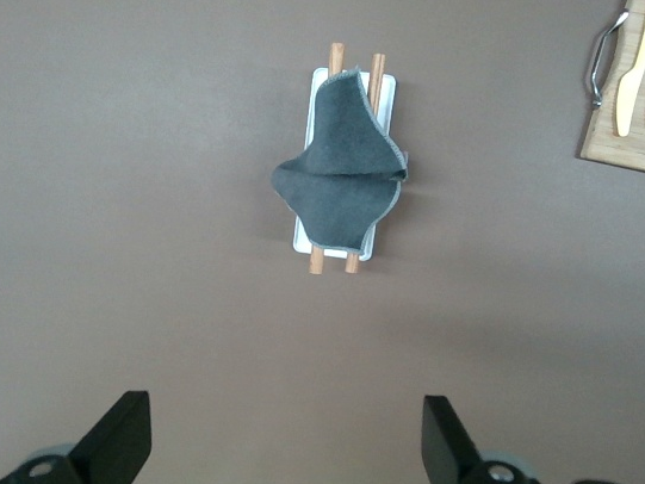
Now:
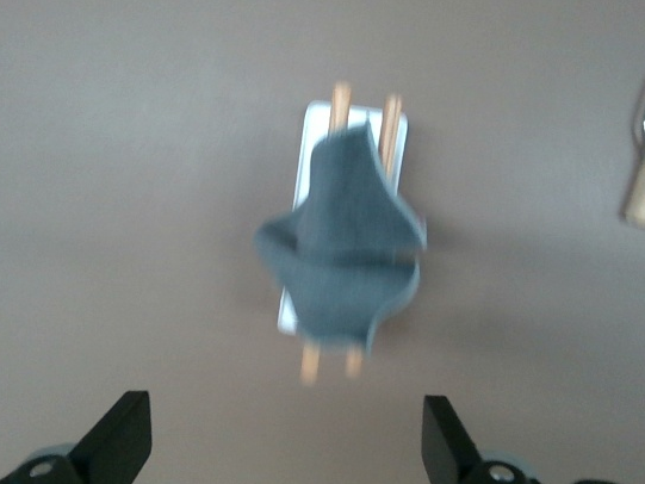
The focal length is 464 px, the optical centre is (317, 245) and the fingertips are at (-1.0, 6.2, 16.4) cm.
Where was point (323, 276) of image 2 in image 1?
[324, 189]
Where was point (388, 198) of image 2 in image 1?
[374, 127]
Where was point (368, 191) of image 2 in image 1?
[359, 121]
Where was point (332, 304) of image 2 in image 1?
[332, 212]
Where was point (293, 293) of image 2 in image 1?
[301, 208]
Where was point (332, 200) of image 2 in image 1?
[330, 129]
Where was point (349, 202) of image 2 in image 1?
[344, 130]
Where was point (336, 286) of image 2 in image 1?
[335, 196]
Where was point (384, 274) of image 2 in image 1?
[373, 189]
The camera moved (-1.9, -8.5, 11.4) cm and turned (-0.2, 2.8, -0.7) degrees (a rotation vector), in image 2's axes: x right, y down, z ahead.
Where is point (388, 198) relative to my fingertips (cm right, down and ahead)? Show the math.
Match in image 1: (374, 127)
Lens distortion: small
Without the rotation = (374, 127) rotated by (0.2, -2.8, 0.7) degrees = (353, 126)
Shift in y = 126 − 198 = -72 px
Pixels from centre = 126 − 245 = -119 px
Depth = (focal length × move down − pixels from centre × move ahead) / shift = (464 × (-8.5) − (-119) × 11.4) / (-72) = (-3944 − (-1356.6)) / (-72) = -2587.4 / (-72) = 35.9 cm
Right of the camera = (x − centre x) × depth / focal length = (388 − 317) × 35.9 / 464 = 5.5 cm
Down from the camera = (y − centre y) × depth / focal length = (198 − 245) × 35.9 / 464 = -3.6 cm
From the fingertips = (right, down, depth) − fingertips = (5.5, -3.6, 35.9) − (-1.0, 6.2, 16.4) = (6.5, -9.8, 19.5) cm
Is that point where the fingertips would close? no
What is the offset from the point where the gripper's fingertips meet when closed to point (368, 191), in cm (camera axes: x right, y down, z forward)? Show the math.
Match in image 1: (359, 121)
Lens distortion: small
Without the rotation = (359, 121) rotated by (0.2, -2.8, 0.7) degrees = (338, 120)
Shift in y = 120 − 191 = -71 px
Pixels from centre = 120 − 245 = -125 px
Depth = (focal length × move down − pixels from centre × move ahead) / shift = (464 × (-8.5) − (-125) × 11.4) / (-71) = (-3944 − (-1425)) / (-71) = -2519 / (-71) = 35.5 cm
Right of the camera = (x − centre x) × depth / focal length = (368 − 317) × 35.5 / 464 = 3.9 cm
Down from the camera = (y − centre y) × depth / focal length = (191 − 245) × 35.5 / 464 = -4.1 cm
From the fingertips = (right, down, depth) − fingertips = (3.9, -4.1, 35.5) − (-1.0, 6.2, 16.4) = (4.9, -10.3, 19.1) cm
Is that point where the fingertips would close? no
